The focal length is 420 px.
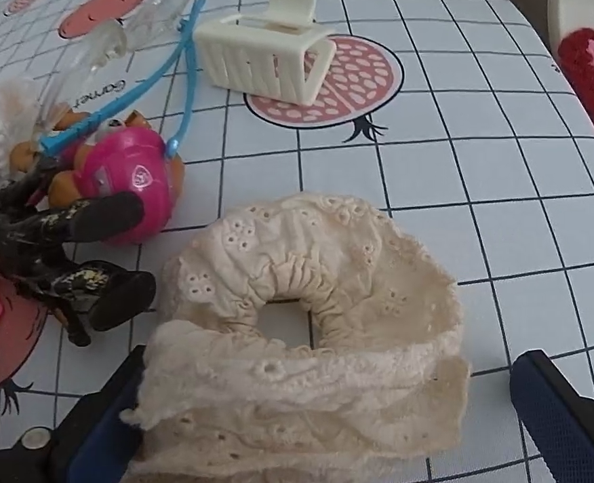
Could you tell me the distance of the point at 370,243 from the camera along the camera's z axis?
0.385ft

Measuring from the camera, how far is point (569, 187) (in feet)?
0.449

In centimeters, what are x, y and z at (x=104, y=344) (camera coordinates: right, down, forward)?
(-6.5, 3.4, 12.6)

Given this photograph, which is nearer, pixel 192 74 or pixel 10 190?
pixel 10 190

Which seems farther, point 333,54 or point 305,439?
point 333,54

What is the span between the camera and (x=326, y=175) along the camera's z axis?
0.487 ft

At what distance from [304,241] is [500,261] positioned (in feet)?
0.216

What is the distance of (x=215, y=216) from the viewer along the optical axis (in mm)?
145

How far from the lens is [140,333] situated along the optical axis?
0.127m

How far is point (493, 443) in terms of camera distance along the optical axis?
10.0cm

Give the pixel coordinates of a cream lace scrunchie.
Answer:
(308, 349)

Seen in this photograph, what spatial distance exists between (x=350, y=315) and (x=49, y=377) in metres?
0.105

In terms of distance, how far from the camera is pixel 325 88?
0.559 ft

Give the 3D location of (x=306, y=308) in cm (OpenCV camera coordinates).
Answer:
(0.3, 2.0, 12.1)

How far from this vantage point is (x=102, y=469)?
7.2 centimetres

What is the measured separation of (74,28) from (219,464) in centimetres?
28.0

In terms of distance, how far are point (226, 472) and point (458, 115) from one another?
0.153 metres

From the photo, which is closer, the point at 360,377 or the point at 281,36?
the point at 360,377
